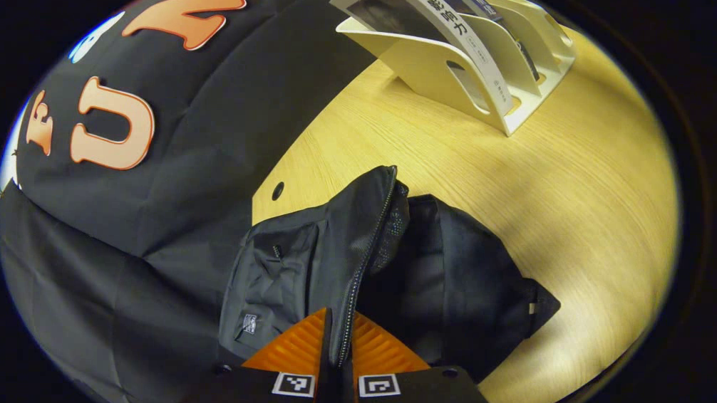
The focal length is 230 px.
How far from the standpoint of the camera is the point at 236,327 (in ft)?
0.89

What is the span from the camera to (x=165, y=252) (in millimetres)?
659

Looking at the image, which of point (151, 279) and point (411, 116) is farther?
point (151, 279)

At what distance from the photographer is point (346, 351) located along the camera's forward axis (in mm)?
82

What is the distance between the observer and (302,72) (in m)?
0.48

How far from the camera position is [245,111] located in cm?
49.0

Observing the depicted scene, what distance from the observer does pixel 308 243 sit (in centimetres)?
28.9

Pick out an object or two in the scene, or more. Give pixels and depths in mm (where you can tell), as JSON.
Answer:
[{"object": "white bookshelf", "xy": [436, 68], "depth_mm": 205}, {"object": "white-spined book", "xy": [467, 40]}, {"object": "black schoolbag", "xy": [444, 275]}, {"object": "wooden table", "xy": [564, 196]}]

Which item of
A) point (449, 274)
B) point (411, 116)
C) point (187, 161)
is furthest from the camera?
point (187, 161)

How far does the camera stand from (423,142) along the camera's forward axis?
0.30m

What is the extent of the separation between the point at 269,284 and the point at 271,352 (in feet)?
0.79

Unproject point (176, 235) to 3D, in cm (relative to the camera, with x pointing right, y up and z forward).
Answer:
(-68.1, -12.8, 64.9)

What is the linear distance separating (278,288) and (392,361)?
0.24 m

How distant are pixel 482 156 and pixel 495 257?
0.449 feet

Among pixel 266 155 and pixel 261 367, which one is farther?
pixel 266 155

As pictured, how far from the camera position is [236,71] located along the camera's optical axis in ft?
1.30

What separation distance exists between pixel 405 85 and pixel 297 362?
468 mm

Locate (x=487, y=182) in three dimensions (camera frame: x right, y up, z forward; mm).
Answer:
(139, 26, 217)
